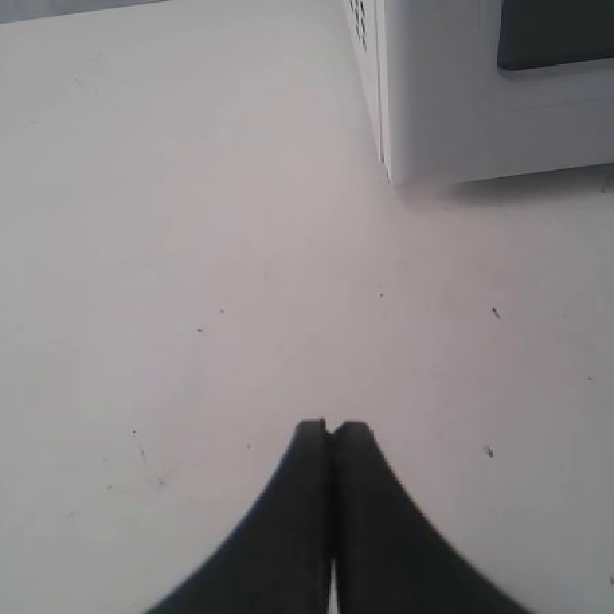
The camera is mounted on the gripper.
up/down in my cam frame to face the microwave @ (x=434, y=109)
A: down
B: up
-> B
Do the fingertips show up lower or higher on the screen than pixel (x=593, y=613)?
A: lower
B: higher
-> B
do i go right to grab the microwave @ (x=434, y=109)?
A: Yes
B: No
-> A
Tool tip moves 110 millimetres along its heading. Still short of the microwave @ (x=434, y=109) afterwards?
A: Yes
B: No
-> A
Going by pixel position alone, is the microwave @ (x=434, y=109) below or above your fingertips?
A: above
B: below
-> A
